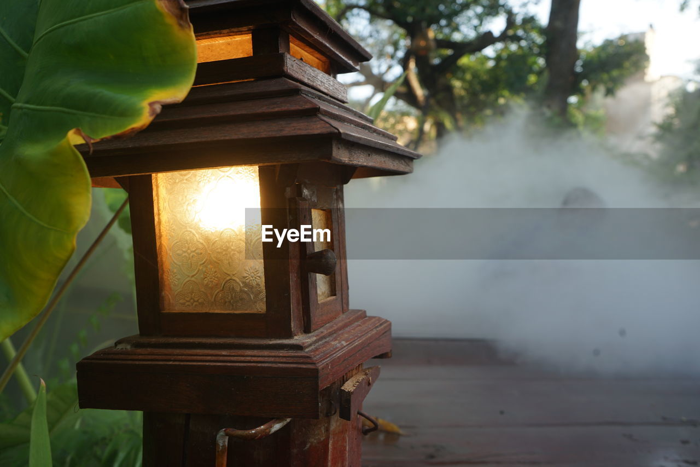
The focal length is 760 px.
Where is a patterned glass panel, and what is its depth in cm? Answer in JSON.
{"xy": [209, 240], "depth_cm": 69.7}
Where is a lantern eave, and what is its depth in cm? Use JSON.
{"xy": [252, 133], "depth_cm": 61.6}
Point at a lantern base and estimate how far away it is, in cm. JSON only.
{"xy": [232, 371], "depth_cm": 65.6}
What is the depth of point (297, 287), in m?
0.689
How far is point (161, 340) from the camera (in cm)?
70.1
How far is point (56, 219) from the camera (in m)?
0.514
